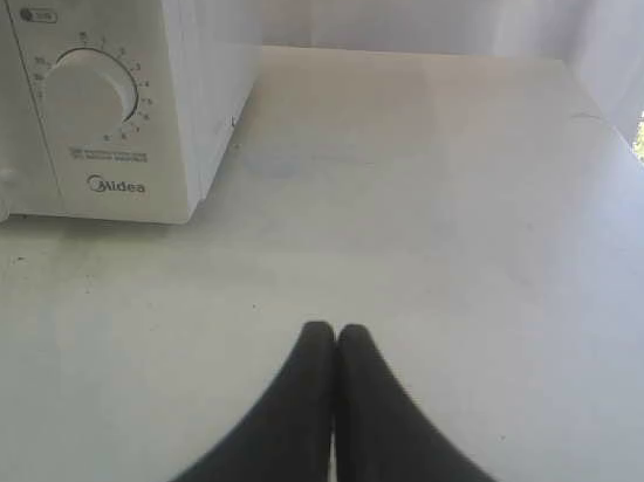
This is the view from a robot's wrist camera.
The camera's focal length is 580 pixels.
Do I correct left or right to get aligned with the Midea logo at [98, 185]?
Left
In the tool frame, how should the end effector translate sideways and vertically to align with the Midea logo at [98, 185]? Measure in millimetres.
Left by 143 millimetres / down by 38 millimetres
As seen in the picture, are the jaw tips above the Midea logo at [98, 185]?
No
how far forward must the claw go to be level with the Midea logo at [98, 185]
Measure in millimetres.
About 243 millimetres
